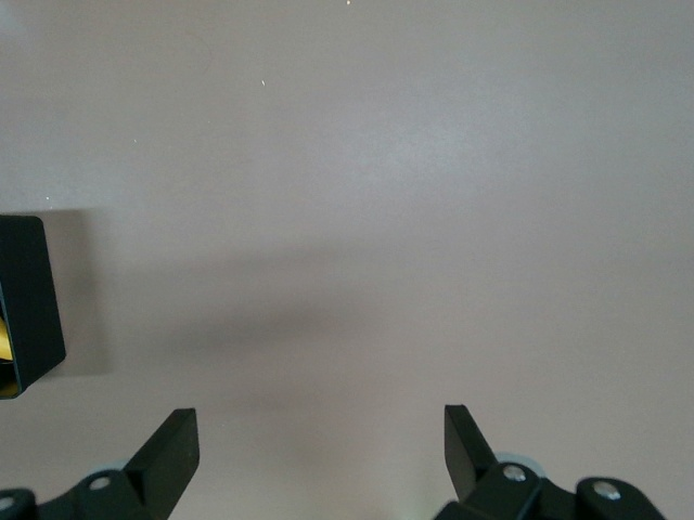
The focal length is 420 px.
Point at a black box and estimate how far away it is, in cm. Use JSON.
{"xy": [35, 343], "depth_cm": 56.2}
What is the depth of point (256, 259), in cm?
60.6
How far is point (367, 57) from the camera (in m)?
0.559
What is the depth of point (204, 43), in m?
0.560
